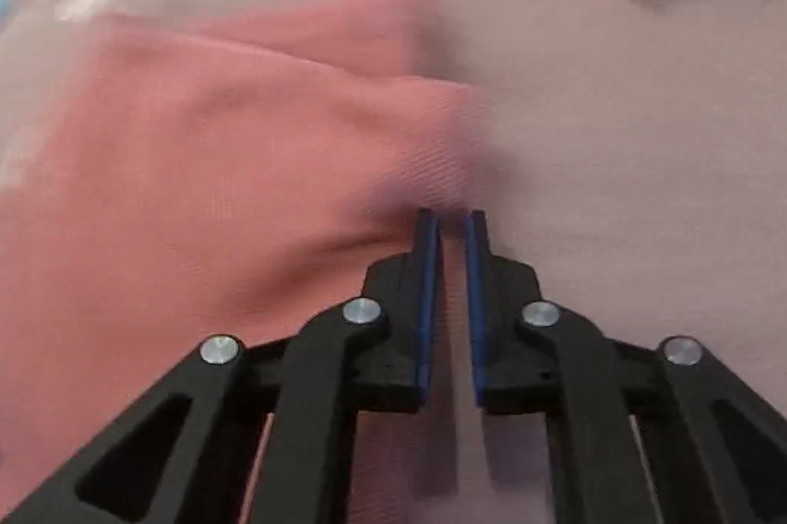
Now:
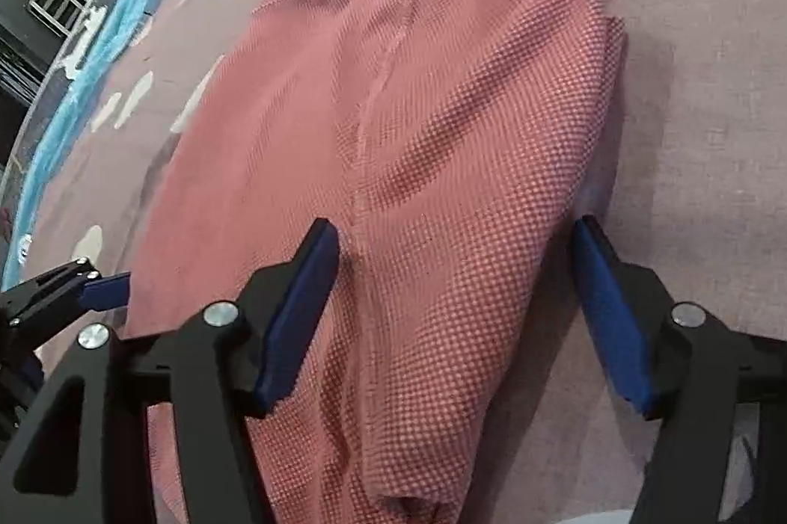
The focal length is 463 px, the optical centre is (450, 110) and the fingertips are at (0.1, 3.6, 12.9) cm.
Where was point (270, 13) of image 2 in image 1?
[109, 63]
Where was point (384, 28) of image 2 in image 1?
[225, 107]
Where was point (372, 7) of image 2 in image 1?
[216, 80]
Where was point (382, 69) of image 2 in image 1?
[221, 151]
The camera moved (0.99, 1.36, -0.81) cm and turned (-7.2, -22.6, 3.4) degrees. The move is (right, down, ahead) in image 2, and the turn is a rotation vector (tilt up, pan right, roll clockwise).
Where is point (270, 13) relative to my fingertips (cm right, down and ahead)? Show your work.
Match in image 1: (109, 63)
Lens distortion: too large to triangulate
Depth: about 23.8 cm
Right of the camera: about -10.0 cm
Down from the camera: about -5.3 cm
Offset = (right, down, depth) - fingertips = (-10.0, -5.3, 23.8) - (0.1, 3.6, 12.9) = (-10.1, -8.9, 10.9) cm
Is that point where the fingertips would close? no
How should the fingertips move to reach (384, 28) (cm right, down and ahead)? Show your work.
Match in image 1: (225, 107)
Lens distortion: too large to triangulate
Depth: about 18.4 cm
Right of the camera = (x - centre x) * depth / focal length = (384 - 450) * 18.4 / 463 = -2.6 cm
Down from the camera = (y - centre y) * depth / focal length = (28 - 110) * 18.4 / 463 = -3.3 cm
Offset = (right, down, depth) - fingertips = (-2.6, -3.3, 18.4) - (0.1, 3.6, 12.9) = (-2.7, -6.9, 5.5) cm
Is that point where the fingertips would close? no
